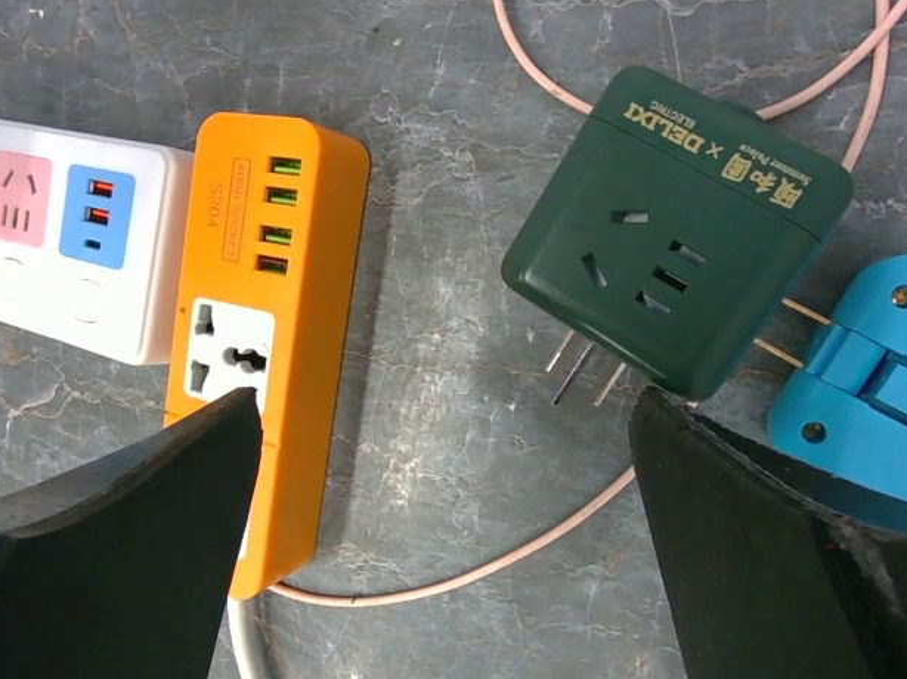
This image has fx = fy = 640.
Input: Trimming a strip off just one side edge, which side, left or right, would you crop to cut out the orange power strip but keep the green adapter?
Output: Left
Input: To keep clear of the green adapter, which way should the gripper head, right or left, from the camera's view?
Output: Left
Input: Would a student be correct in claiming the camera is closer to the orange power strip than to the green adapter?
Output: No
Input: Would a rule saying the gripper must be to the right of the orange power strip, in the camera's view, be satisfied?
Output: Yes
